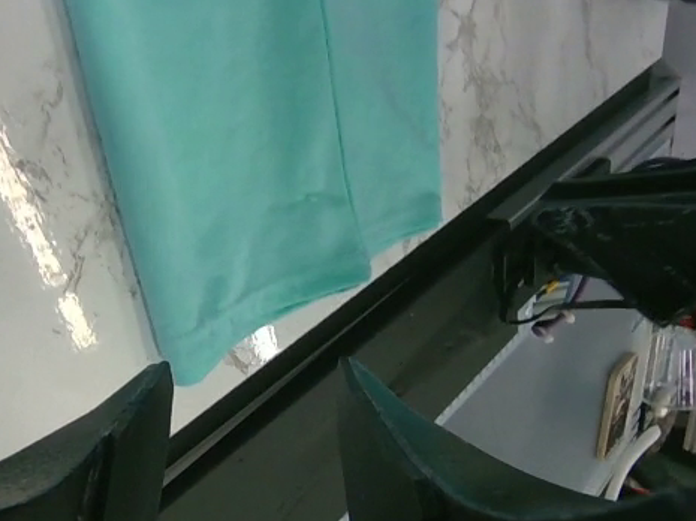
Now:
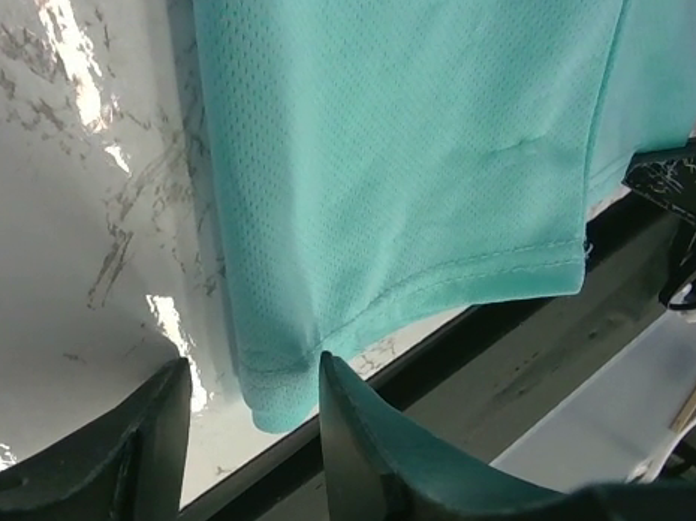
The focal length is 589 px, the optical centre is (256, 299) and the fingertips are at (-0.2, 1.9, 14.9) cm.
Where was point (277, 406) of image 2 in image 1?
[183, 362]
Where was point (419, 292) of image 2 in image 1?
[271, 294]
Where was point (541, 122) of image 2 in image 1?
[315, 182]
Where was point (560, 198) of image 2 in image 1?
[343, 226]
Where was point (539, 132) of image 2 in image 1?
[317, 189]
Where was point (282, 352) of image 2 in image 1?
[181, 328]
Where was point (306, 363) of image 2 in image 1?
[199, 336]
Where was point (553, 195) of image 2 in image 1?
[337, 225]
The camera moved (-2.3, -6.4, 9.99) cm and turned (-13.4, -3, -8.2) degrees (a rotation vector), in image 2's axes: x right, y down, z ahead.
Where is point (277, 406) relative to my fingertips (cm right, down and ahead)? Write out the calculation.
Match in image 1: (183, 362)
Lens distortion: small
With the camera's turn undone = (183, 362) rotated by (13.4, 3, 8.2) degrees = (216, 215)
Parallax in y = 215 - 406 = -191 px
Pixels from centre = 215 - 299 = -84 px
Depth = (focal length × move down - pixels from centre × move ahead) / parallax = (589 × (-6.4) - (-84) × 9.99) / (-191) = (-3769.6 - (-839.16)) / (-191) = -2930.44 / (-191) = 15.3 cm
Right of the camera = (x - centre x) × depth / focal length = (277 - 256) × 15.3 / 589 = 0.5 cm
Down from the camera = (y - centre y) × depth / focal length = (406 - 299) × 15.3 / 589 = 2.8 cm
From the fingertips = (right, down, depth) - fingertips = (0.5, 2.8, 15.3) - (-0.2, 1.9, 14.9) = (0.7, 0.9, 0.4) cm
If I closed now, would that point be between the fingertips? yes
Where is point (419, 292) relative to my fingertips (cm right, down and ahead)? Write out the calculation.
Match in image 1: (271, 294)
Lens distortion: small
With the camera's turn undone = (271, 294) rotated by (13.4, 3, 8.2) degrees = (314, 158)
Parallax in y = 158 - 292 = -134 px
Pixels from centre = 158 - 299 = -141 px
Depth = (focal length × move down - pixels from centre × move ahead) / parallax = (589 × (-6.4) - (-141) × 9.99) / (-134) = (-3769.6 - (-1408.59)) / (-134) = -2361.01 / (-134) = 17.6 cm
Right of the camera = (x - centre x) × depth / focal length = (419 - 256) × 17.6 / 589 = 4.9 cm
Down from the camera = (y - centre y) × depth / focal length = (292 - 299) × 17.6 / 589 = -0.2 cm
From the fingertips = (right, down, depth) - fingertips = (4.9, -0.2, 17.6) - (-0.2, 1.9, 14.9) = (5.1, -2.1, 2.7) cm
If I closed now, would that point be between the fingertips? no
